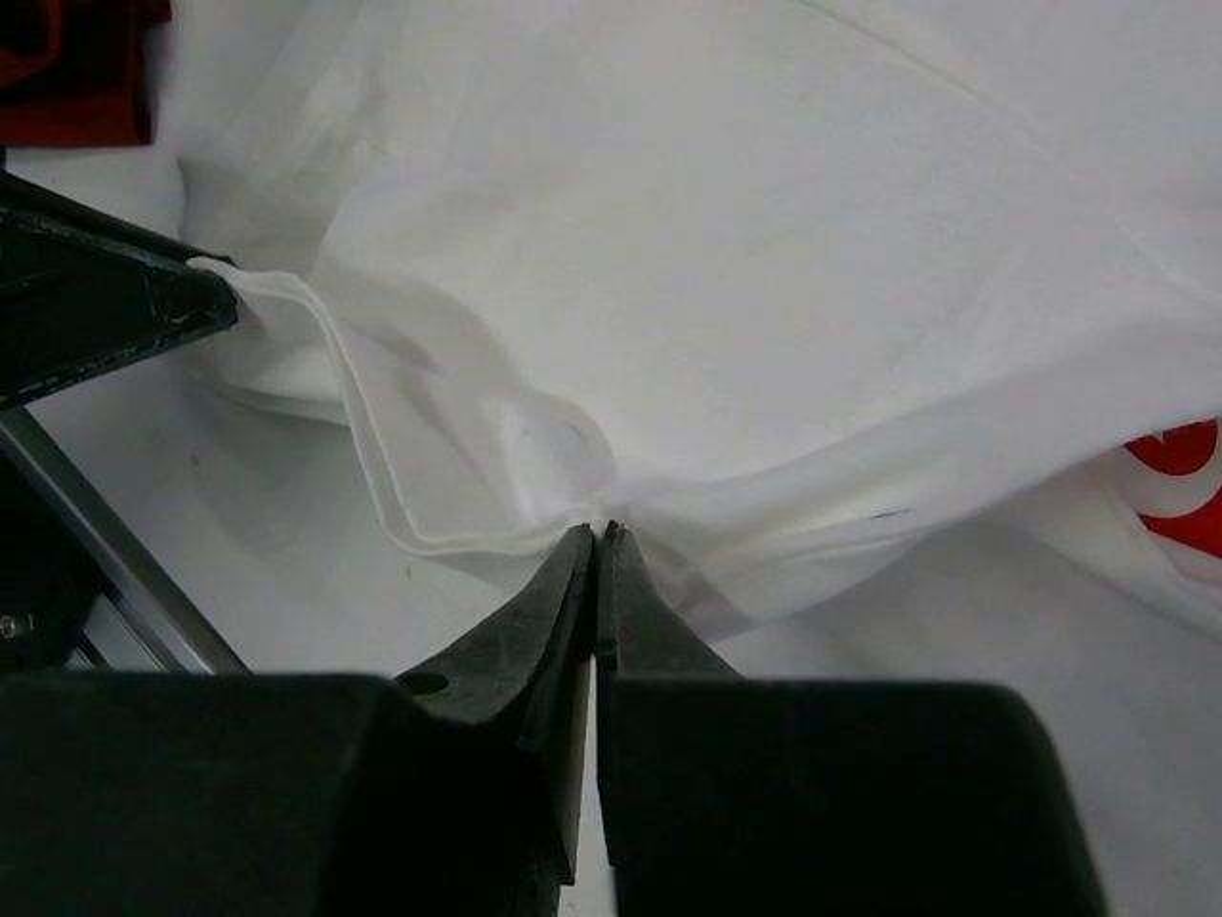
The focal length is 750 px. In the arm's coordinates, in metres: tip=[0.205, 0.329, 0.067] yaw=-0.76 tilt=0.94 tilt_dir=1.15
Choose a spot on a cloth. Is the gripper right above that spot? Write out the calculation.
Cloth: at (73, 90)
Where the gripper would land: (671, 529)
Error right in the picture ≈ -0.230 m
Error up in the picture ≈ 0.150 m
Picture right, in the arm's axes = (cos(yaw), sin(yaw)) = (cos(-0.76), sin(-0.76)) = (0.725, -0.689)
Picture up, in the arm's axes = (-sin(yaw), cos(yaw)) = (0.689, 0.725)
Move = error right * picture right + error up * picture up = -0.230 * (0.725, -0.689) + 0.150 * (0.689, 0.725) = (-0.063, 0.267) m
Target = tip + move = (0.205, 0.329) + (-0.063, 0.267) = (0.142, 0.596) m
Length of the move = sqrt((-0.063)^2 + 0.267^2) = 0.274 m
Lined up (within 0.02 m)? 0.274 >= 0.02, so no
